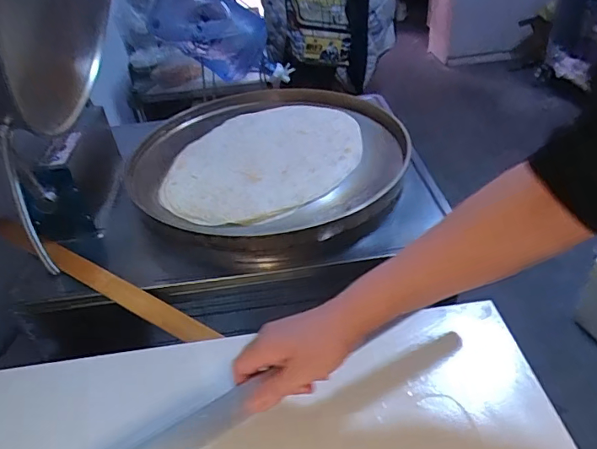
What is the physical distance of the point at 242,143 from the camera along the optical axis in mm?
1062

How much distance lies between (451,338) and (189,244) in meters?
0.46

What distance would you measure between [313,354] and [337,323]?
0.115ft

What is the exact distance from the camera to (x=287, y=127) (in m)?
1.12

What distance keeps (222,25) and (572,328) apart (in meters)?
1.56

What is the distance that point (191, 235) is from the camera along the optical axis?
80.0cm

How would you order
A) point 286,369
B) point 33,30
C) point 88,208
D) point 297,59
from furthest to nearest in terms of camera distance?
point 297,59 → point 33,30 → point 88,208 → point 286,369

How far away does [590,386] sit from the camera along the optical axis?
1.42 m

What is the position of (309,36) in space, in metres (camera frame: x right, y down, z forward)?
(0.050, -0.818, 2.049)

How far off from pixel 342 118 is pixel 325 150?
184mm

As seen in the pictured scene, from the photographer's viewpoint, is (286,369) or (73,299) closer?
(286,369)

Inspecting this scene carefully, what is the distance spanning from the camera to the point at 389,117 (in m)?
1.15

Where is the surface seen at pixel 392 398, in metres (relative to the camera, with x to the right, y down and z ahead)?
(0.099, 0.183, 0.495)

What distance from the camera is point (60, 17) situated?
3.736 ft

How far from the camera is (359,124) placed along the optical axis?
111.4 centimetres

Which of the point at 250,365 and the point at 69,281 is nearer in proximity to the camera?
the point at 250,365

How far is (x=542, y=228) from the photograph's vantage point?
15.08 inches

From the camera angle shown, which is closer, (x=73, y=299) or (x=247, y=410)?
(x=247, y=410)

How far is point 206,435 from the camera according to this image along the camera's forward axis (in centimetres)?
41.3

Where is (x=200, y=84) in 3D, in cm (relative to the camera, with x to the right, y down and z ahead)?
(-40.3, -57.2, 192.6)

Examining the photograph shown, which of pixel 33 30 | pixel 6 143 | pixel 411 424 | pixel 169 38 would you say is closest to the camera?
pixel 411 424

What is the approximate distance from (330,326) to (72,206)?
0.65 metres

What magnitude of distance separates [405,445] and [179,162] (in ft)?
2.39
